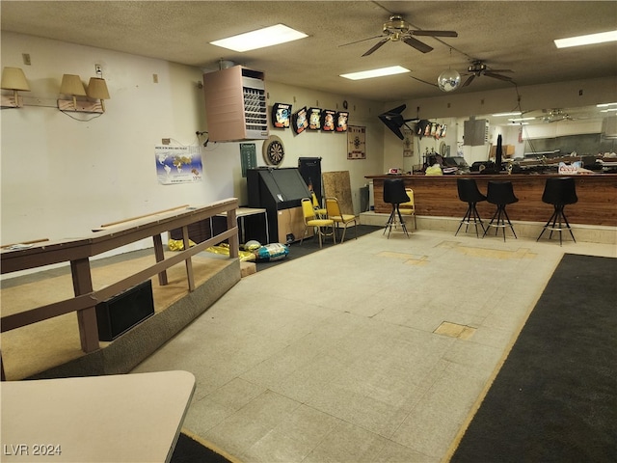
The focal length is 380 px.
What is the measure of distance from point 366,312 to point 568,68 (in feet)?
21.1

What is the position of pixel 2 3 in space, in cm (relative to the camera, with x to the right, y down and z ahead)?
(-270, -201, 337)

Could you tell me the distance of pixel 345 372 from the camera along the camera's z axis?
2.76m

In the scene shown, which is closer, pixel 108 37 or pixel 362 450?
pixel 362 450

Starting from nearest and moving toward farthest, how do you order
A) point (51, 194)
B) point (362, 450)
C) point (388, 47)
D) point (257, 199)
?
point (362, 450), point (51, 194), point (388, 47), point (257, 199)

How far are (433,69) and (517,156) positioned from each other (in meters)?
10.3

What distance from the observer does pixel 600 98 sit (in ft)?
26.3

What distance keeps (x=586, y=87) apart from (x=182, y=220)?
350 inches

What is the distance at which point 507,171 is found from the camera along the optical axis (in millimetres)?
7637

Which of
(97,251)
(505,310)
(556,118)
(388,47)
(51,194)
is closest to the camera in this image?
(97,251)

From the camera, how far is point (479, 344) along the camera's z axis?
310 centimetres

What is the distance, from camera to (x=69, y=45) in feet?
14.8

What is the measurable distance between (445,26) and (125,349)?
15.4 ft

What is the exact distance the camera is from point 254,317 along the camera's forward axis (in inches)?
149

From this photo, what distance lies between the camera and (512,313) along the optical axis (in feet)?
12.1

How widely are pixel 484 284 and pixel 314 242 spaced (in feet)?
11.0

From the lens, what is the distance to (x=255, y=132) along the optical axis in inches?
236

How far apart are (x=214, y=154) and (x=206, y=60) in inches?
57.6

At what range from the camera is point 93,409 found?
1183 mm

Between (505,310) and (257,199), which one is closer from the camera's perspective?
(505,310)

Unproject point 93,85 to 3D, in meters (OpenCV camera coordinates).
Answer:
(-2.59, -1.76, 4.59)

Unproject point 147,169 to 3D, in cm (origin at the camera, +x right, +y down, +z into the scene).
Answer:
(-229, -89, 545)
